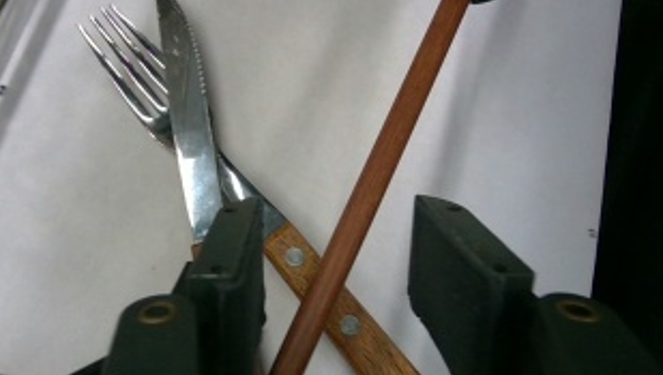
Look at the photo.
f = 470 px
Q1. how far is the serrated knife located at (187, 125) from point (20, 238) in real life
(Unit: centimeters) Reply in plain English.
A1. 7.3 centimetres

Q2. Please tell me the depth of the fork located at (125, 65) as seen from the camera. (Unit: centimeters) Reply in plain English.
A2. It's about 17.9 centimetres away.

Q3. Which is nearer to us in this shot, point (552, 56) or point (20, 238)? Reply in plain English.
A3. The closer one is point (20, 238).

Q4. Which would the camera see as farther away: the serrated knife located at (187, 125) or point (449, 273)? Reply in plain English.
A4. The more distant is the serrated knife located at (187, 125).

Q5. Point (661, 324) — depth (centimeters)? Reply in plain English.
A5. Estimated at 17.6 centimetres.

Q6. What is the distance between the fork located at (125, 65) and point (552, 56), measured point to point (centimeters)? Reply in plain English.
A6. approx 16.4 centimetres

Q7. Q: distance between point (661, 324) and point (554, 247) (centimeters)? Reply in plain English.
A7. ~5.7 centimetres

